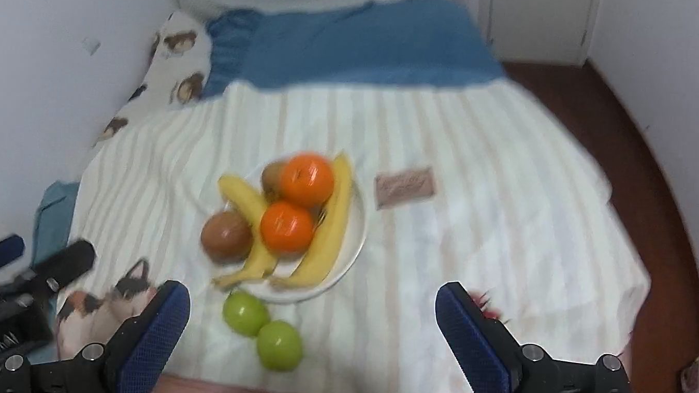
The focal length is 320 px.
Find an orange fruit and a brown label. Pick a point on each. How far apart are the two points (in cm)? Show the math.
Orange fruit: pixel (306, 178), depth ≈ 35.4 cm
Brown label: pixel (410, 185), depth ≈ 38.2 cm
Offset across the image ≈ 12.7 cm
Depth offset = 38.2 - 35.4 = 2.8 cm
Straight-line distance = √(offset across the image² + depth offset²) = √(12.7² + 2.8²) = 13.0 cm
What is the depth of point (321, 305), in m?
0.358
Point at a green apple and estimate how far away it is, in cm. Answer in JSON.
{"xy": [277, 341], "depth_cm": 31.9}
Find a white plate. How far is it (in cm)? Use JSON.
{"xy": [358, 218], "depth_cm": 38.6}
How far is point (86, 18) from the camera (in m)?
0.905
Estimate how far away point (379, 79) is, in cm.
52.7
